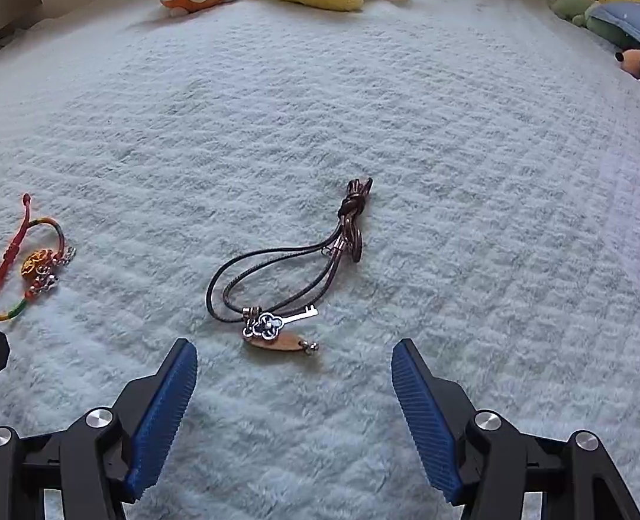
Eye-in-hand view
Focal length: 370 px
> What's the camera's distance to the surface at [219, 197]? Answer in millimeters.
The camera is 185 millimeters from the surface at [219, 197].
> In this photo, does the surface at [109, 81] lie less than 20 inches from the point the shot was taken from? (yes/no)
yes
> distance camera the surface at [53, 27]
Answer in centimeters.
I'd say 54.0 centimeters.
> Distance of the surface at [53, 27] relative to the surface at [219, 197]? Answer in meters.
Close to 0.833 meters.
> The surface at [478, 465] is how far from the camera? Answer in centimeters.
I'd estimate 6.6 centimeters.
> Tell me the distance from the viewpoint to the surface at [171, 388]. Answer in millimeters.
About 92 millimeters.
